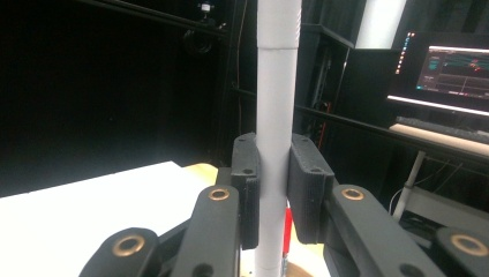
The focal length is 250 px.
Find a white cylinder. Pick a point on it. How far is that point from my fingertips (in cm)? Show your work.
Where the fingertips would meet: at (265, 153), depth ≈ 11.2 cm
White cylinder: at (382, 13), depth ≈ 171.7 cm
Forward = object depth - fingertip depth = 171.7 - 11.2 = 160.5 cm
Right of the fingertips ≈ 93.8 cm
Down from the fingertips ≈ -87.1 cm
Straight-line distance = sqrt(forward^2 + right^2 + down^2) = sqrt(160.5^2 + 93.8^2 + (-87.1)^2) = 205.3 cm
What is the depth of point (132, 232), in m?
0.057
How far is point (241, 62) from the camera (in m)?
1.422
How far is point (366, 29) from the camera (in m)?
1.806
